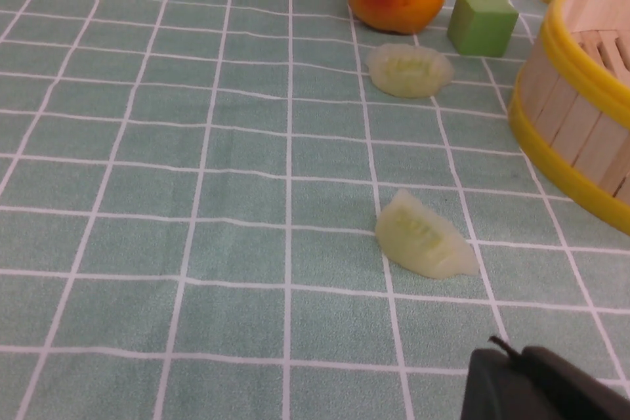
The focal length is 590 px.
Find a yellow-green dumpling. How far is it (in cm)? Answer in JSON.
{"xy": [423, 240], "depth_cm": 29.3}
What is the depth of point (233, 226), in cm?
29.5
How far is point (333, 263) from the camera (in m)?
0.28
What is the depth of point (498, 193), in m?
0.34
